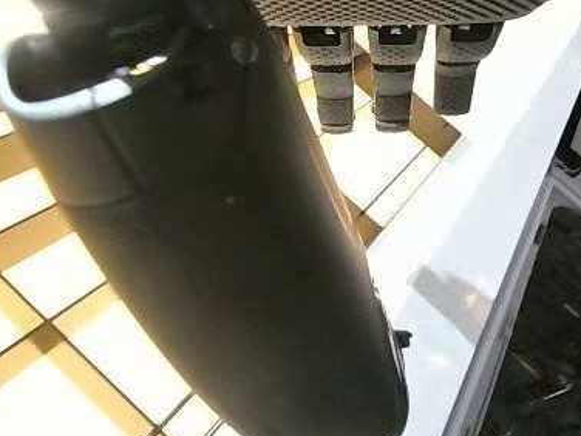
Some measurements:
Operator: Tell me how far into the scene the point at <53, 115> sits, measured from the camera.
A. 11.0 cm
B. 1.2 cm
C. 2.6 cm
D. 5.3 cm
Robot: D
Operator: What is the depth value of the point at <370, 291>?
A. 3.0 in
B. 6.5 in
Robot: A
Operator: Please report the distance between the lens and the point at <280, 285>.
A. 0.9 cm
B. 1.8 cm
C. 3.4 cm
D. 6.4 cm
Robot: D
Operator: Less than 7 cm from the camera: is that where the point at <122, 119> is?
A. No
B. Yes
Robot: B
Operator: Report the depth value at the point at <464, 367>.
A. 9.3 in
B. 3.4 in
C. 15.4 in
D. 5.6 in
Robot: A
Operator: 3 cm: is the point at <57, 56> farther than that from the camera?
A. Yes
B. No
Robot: A
